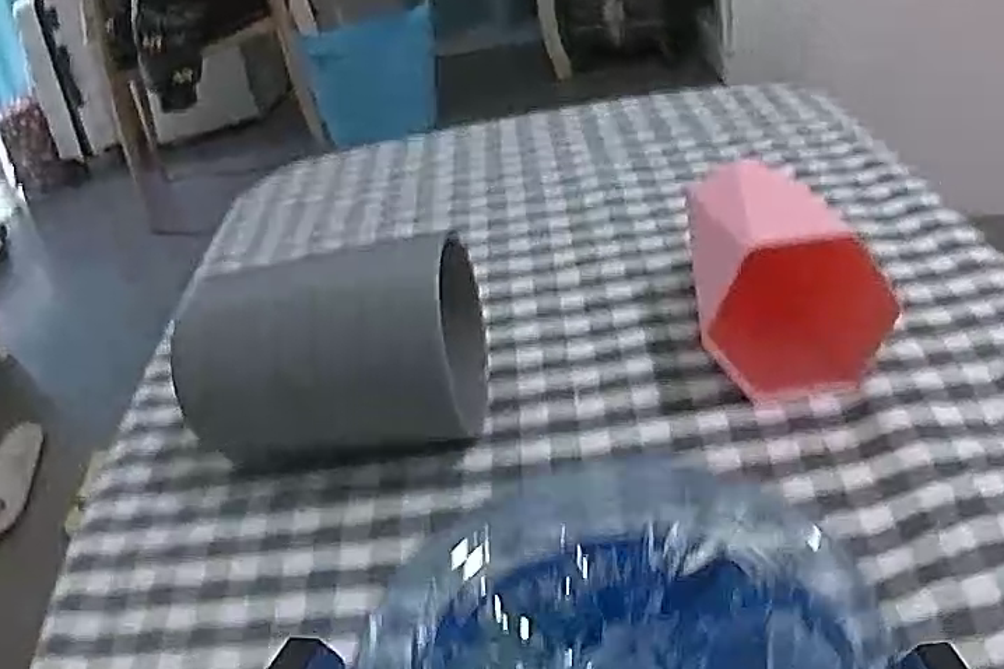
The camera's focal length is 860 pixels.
What width must the gripper clear to close on the grey cup located at (357, 349), in m?
0.066 m
